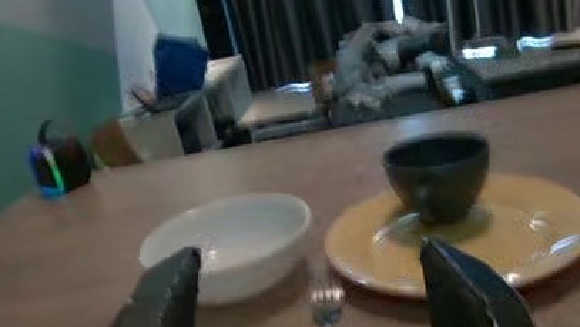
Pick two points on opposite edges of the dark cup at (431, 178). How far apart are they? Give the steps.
Actual size: about 8.1 cm
Edge pixels: (391, 182), (484, 175)
Size in pixels = sqrt((484 - 391)^2 + (182 - 175)^2) = 93 px
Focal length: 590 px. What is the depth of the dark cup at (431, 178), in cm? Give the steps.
Distance from the camera = focal length * actual size / size in pixels = 590 * 8.1 / 93 = 51.4 cm
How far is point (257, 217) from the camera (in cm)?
59.5
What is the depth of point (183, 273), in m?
0.10
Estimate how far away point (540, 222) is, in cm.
51.6
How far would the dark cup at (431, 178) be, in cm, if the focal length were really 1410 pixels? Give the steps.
Distance from the camera = focal length * actual size / size in pixels = 1410 * 8.1 / 93 = 122.8 cm
